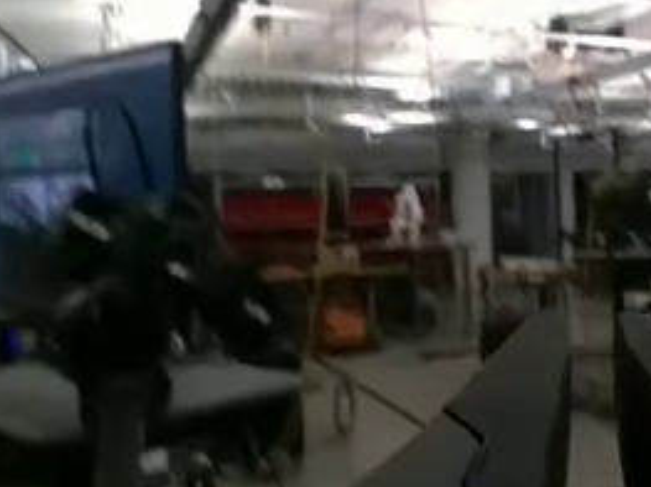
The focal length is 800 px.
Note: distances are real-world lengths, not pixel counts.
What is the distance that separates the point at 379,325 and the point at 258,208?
1.089m

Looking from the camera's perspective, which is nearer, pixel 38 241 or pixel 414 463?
pixel 414 463

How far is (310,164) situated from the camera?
5.378m

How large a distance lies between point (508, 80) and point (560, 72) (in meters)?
0.356

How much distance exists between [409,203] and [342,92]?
85.2 cm

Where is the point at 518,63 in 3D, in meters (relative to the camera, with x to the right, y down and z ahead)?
(1.285, -1.212, 5.216)

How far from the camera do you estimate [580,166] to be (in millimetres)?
5186

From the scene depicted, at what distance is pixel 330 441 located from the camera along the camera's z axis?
382.0cm

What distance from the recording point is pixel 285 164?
5382 mm

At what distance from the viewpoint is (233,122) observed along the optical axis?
5387 millimetres

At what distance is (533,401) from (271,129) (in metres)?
5.366

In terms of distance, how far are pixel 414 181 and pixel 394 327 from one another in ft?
3.202

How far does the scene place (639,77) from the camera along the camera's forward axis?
5066 millimetres

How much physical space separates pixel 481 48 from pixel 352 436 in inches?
105.69

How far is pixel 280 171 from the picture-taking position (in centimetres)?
538.1

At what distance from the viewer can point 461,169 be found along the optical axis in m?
5.319

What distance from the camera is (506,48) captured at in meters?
5.161

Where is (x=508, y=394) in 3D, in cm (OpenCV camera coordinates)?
(1.8, 1.5, 7.7)

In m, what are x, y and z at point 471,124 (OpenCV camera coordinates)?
(0.976, -0.794, 5.290)
